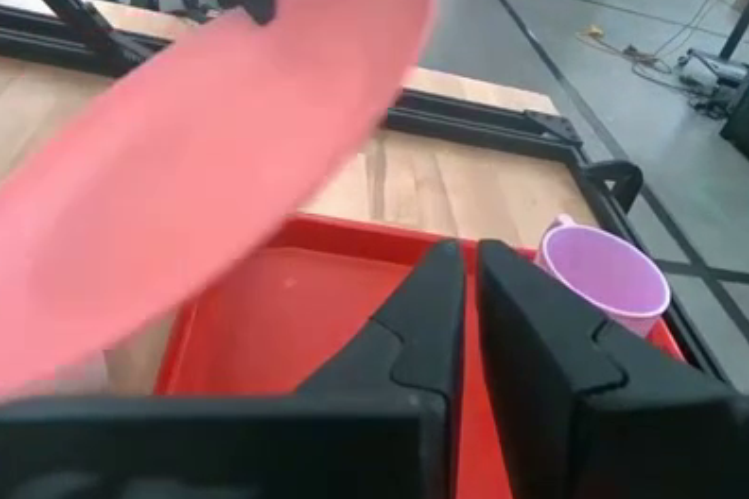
Which way should a virtual pan shift the view, right or left, so that the cup drifts toward the edge?
Left.

Suppose another picture is butted against this photo's left edge. Is the cup nearer that shared border than the opposite edge?
No.

